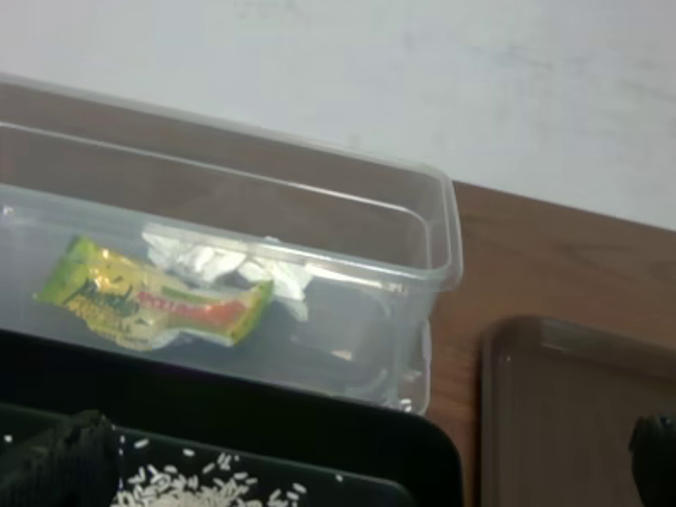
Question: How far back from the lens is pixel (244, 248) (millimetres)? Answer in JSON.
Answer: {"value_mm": 260}

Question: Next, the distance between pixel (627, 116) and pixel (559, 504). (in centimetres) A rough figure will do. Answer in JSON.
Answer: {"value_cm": 44}

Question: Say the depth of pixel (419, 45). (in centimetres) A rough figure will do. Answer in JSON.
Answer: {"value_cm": 56}

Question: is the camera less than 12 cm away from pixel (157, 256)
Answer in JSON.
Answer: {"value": false}

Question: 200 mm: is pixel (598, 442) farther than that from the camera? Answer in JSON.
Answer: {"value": true}

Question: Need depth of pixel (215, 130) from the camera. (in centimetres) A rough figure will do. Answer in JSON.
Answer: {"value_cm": 36}

